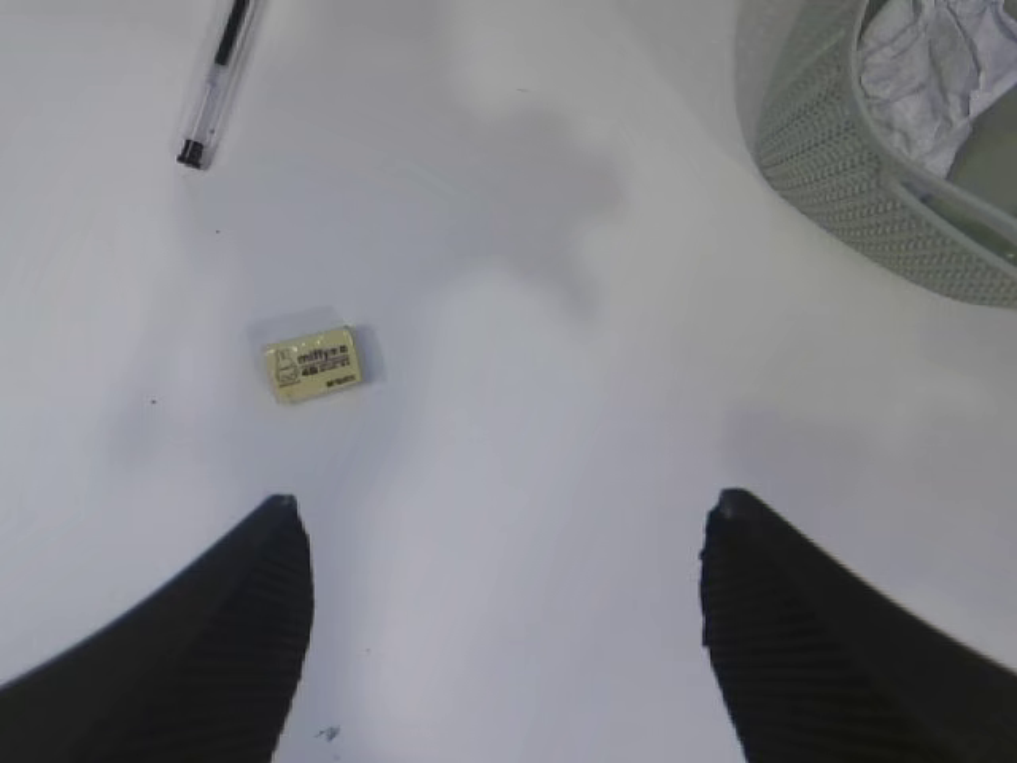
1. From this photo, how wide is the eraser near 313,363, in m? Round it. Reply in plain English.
A grasp on the eraser near 313,363 requires a jaw opening of about 0.02 metres.
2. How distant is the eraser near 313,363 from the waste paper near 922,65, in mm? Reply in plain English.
The waste paper near 922,65 and the eraser near 313,363 sit about 252 millimetres from each other.
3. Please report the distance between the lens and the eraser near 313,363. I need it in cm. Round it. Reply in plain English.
In camera coordinates, the eraser near 313,363 has a depth of 28 centimetres.
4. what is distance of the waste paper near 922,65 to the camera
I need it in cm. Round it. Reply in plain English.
The depth of the waste paper near 922,65 is 29 centimetres.
